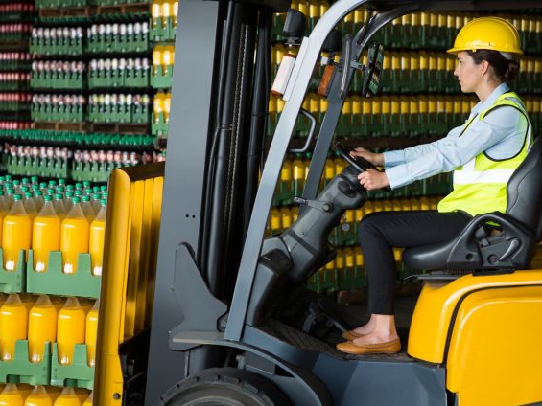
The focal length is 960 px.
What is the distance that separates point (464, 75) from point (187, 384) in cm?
201

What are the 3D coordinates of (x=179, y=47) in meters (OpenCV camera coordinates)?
(-0.45, -0.77, 4.72)

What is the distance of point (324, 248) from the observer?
467 centimetres

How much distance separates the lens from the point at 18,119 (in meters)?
15.3

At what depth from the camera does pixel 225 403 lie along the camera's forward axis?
4.28 meters

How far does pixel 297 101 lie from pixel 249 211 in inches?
41.2

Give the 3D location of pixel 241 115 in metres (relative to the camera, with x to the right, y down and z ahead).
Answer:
(-0.15, -0.45, 4.94)

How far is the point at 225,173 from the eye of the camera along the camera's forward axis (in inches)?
187

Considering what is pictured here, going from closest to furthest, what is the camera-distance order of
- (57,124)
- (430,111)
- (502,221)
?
(502,221), (430,111), (57,124)

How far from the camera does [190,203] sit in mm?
4705

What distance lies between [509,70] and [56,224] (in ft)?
8.19

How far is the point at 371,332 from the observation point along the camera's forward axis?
4681mm

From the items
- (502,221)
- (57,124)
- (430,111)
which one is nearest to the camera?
(502,221)

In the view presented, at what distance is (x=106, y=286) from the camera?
15.8 feet

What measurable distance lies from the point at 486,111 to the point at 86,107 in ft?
29.6

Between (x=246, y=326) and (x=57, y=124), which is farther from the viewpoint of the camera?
(x=57, y=124)

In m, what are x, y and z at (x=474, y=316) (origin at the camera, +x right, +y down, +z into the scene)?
(0.90, 0.50, 4.22)

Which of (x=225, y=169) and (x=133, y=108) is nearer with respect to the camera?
(x=225, y=169)

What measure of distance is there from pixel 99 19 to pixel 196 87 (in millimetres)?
8055

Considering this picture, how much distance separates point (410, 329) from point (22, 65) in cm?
1175

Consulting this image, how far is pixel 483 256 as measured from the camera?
4451 mm

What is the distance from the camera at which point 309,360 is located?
4513 mm

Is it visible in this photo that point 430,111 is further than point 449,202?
Yes
